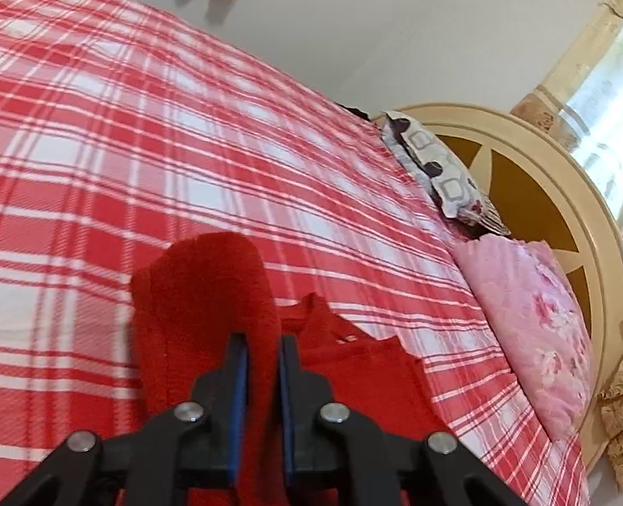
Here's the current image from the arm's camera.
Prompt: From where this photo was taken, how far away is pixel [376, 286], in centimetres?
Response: 46.6

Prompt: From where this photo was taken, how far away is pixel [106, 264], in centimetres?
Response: 21.5

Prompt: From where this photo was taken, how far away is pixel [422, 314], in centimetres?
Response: 51.0

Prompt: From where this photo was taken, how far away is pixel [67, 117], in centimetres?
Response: 27.4

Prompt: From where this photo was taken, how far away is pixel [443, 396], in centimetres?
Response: 41.0

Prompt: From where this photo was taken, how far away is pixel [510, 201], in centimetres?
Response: 120.6

